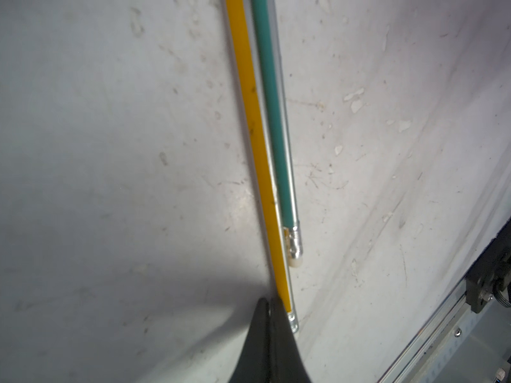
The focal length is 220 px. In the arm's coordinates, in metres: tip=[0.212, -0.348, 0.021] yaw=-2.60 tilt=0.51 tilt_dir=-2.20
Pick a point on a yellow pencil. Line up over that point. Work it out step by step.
Yellow pencil: at (244, 48)
Going straight down, the gripper lands at: (273, 310)
Gap right in the image ≈ -0.011 m
Gap up in the image ≈ 0.094 m
Image right, in the arm's axes = (cos(yaw), sin(yaw)) = (cos(-2.60), sin(-2.60)) = (-0.857, -0.516)
Image up, in the arm's axes = (-sin(yaw), cos(yaw)) = (0.516, -0.857)
Move = gap right × image right + gap up × image up = -0.011 × (-0.857, -0.516) + 0.094 × (0.516, -0.857) = (0.058, -0.075) m
Goal = tip + move = (0.212, -0.348) + (0.058, -0.075) = (0.270, -0.423) m
Length of the move = √(0.058² + (-0.075)²) = 0.095 m
Already lined up (within 0.02 m)? 0.095 ≥ 0.02, so no
